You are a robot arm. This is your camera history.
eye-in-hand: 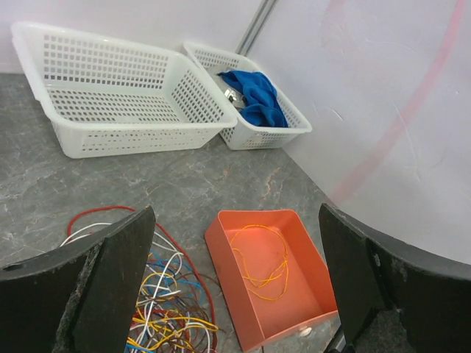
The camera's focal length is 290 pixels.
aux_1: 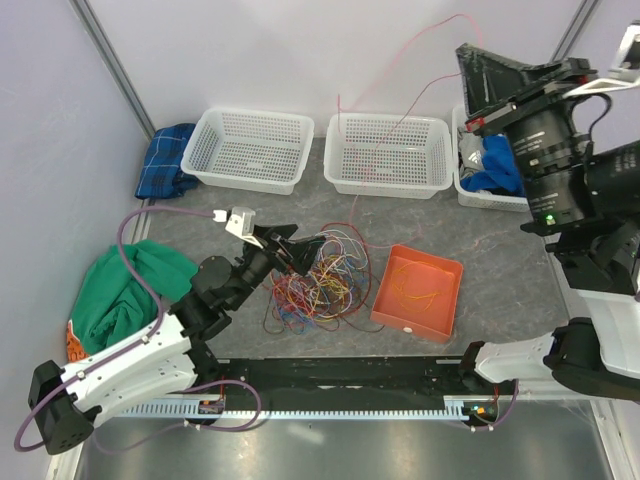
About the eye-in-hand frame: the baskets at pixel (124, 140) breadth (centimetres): 34
